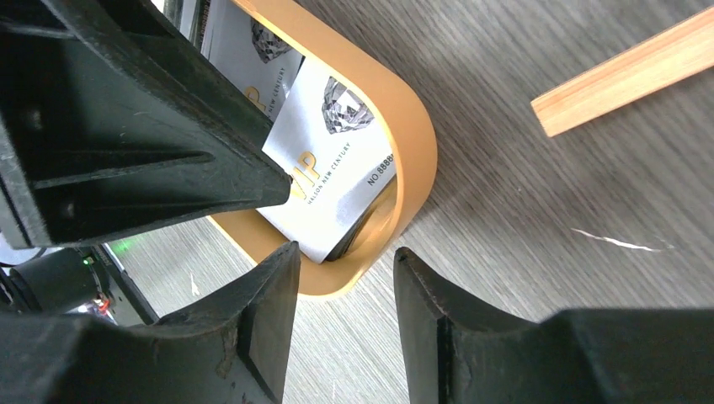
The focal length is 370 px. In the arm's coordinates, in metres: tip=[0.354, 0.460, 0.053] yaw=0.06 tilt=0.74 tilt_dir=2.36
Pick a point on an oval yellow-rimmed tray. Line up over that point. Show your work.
Oval yellow-rimmed tray: pixel (328, 278)
Going straight down, the gripper lands at: (369, 232)
Offset right in the picture ~ -0.013 m
Offset up in the picture ~ -0.020 m
Picture right, in the arm's axes = (cos(yaw), sin(yaw)) = (cos(0.06), sin(0.06)) = (0.998, 0.060)
Picture up, in the arm's axes = (-sin(yaw), cos(yaw)) = (-0.060, 0.998)
Move = offset right * picture right + offset up * picture up = -0.013 * (0.998, 0.060) + (-0.020) * (-0.060, 0.998) = (-0.012, -0.021) m
New position = tip + move = (0.354, 0.460) + (-0.012, -0.021) = (0.342, 0.439) m
Length of the move = sqrt((-0.012)**2 + (-0.021)**2) = 0.024 m
Lined up to begin with (within 0.02 m)? 0.024 >= 0.02, so no
